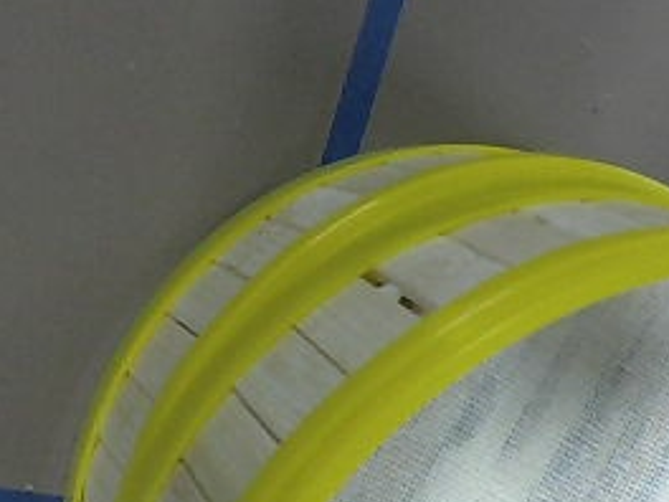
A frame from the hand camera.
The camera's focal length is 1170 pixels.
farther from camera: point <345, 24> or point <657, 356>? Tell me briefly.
Point <345, 24> is more distant.
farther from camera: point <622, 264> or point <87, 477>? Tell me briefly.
Point <87, 477> is more distant.
